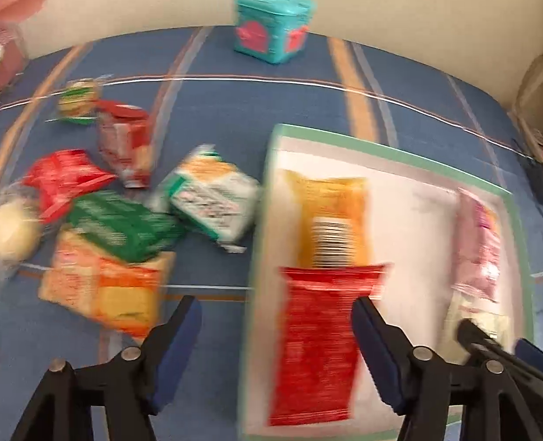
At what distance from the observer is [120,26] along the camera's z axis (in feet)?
1.101

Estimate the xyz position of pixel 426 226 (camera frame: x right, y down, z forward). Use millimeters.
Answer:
(147, 5, 228)

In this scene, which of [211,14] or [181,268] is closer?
[181,268]

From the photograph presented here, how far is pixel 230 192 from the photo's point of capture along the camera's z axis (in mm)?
189

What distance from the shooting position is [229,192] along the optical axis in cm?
18.9

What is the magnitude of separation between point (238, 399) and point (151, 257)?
0.111m

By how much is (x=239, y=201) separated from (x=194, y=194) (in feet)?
0.107

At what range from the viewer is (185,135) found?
0.770ft

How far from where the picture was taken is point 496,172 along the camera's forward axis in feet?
0.952

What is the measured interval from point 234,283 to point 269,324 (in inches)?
1.52

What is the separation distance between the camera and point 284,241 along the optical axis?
0.644 feet

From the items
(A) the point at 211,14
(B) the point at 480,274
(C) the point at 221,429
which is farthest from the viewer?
(A) the point at 211,14

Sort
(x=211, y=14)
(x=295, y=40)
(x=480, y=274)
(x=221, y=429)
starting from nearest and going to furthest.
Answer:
(x=221, y=429) < (x=480, y=274) < (x=295, y=40) < (x=211, y=14)

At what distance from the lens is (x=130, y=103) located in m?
0.246

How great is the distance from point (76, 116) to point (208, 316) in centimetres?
25.6

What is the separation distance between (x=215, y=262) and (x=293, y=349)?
3.34 inches

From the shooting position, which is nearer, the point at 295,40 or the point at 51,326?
the point at 51,326

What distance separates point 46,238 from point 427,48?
637mm

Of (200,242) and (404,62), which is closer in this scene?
(200,242)

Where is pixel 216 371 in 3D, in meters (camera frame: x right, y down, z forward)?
(-0.038, 0.101, 0.160)

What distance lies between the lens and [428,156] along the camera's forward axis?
26.7cm

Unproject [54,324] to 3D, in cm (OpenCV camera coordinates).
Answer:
(-17.3, 8.0, 15.1)

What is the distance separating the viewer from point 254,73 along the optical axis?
0.942 feet
